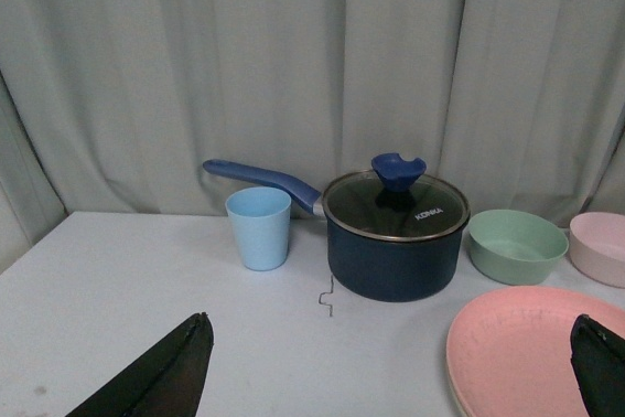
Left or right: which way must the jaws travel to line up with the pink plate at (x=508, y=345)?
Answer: right
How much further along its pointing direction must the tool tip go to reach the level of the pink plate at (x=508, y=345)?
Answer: approx. 23.8 centimetres
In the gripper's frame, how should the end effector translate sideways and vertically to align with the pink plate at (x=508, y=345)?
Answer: 15.6 centimetres to the right and 25.1 centimetres down
